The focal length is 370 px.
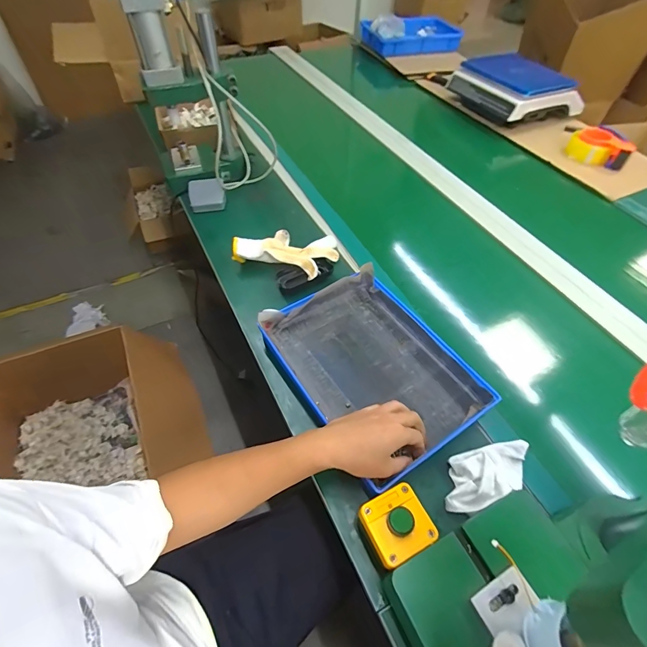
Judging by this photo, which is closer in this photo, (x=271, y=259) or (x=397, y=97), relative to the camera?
(x=271, y=259)

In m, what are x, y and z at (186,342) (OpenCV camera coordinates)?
(-0.581, 0.079, 1.578)

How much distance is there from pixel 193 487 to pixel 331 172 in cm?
177.3

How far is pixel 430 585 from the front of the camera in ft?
1.283

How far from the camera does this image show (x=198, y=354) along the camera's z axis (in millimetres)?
1546

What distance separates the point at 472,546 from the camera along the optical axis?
0.403m

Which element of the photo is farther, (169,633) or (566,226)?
(566,226)

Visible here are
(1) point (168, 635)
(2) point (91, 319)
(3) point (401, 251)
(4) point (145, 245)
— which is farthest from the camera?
(3) point (401, 251)

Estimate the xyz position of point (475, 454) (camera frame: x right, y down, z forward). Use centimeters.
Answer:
(21.2, 18.2, 51.8)

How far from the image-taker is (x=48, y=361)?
1.115 meters

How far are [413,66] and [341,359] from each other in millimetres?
1409

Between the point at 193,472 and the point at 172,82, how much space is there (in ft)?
2.471

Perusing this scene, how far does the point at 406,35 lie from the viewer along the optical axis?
5.055 feet

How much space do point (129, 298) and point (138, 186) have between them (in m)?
0.663

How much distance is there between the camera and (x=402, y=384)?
1.917ft

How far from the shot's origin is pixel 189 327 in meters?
1.583

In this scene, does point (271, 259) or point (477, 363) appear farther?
point (271, 259)

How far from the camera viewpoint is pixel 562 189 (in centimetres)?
127.8

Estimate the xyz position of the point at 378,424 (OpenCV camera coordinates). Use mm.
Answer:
(69, 127, 466)

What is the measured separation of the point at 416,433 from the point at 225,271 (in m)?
0.476

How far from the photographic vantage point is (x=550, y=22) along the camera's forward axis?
1.727 meters

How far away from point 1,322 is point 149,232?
69.9 centimetres

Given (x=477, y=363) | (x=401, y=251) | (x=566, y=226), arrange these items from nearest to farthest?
(x=477, y=363) → (x=566, y=226) → (x=401, y=251)
